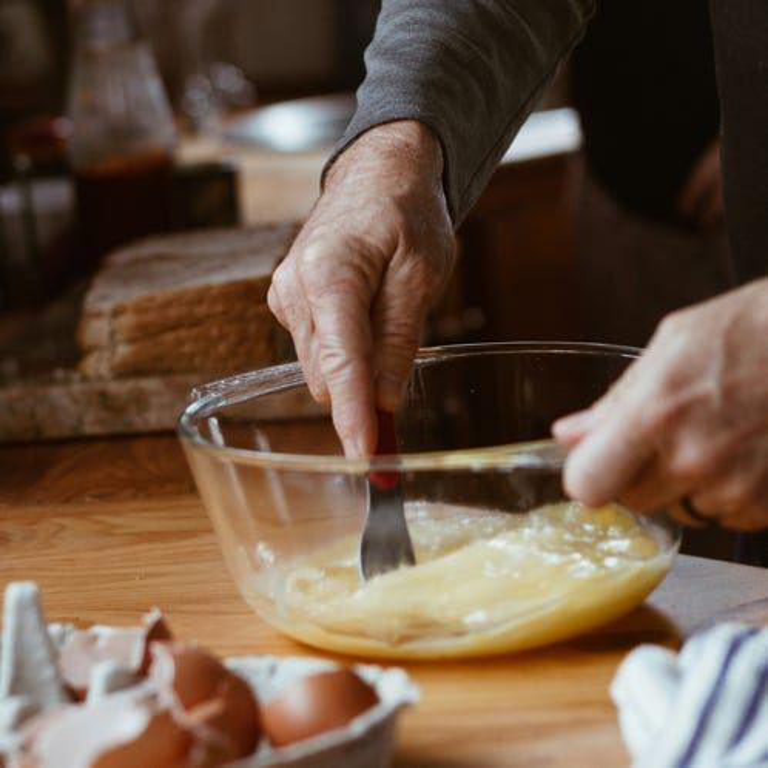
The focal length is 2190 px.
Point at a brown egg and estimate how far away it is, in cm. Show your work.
Pixel: (316, 705)
Edge pixels: (262, 727), (370, 685)
Size in the image = √((370 - 262)² + (727 - 685)²) = 116 px
True size ≈ 4.6 cm
Depth = focal length · true size / size in the image = 2190 · 4.6 / 116 = 86.8 cm
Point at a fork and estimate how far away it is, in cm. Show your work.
Pixel: (384, 512)
Edge pixels: (383, 572), (386, 412)
Size in the image = √((386 - 383)² + (572 - 412)²) = 160 px
True size ≈ 7.8 cm
Depth = focal length · true size / size in the image = 2190 · 7.8 / 160 = 106.8 cm
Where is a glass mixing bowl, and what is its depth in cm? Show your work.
Pixel: (448, 509)
Edge pixels: (198, 486), (674, 528)
Size in the image = √((674 - 198)² + (528 - 486)²) = 478 px
True size ≈ 23.0 cm
Depth = focal length · true size / size in the image = 2190 · 23.0 / 478 = 105.4 cm
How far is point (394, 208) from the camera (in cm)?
117.7
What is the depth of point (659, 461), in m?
0.953
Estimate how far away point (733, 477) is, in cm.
95.8
